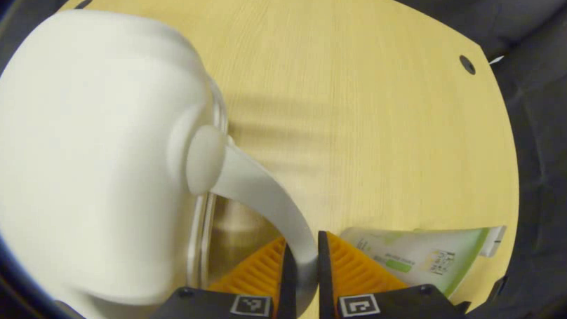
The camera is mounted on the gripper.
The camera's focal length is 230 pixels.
the point at <198, 294> distance from viewpoint (cm): 8.0
the point at <443, 106> distance from viewpoint (cm): 32.4
the point at <288, 276> distance from viewpoint (cm): 10.4
the pale wooden table at pixel <349, 111> distance from viewpoint (cm): 28.7
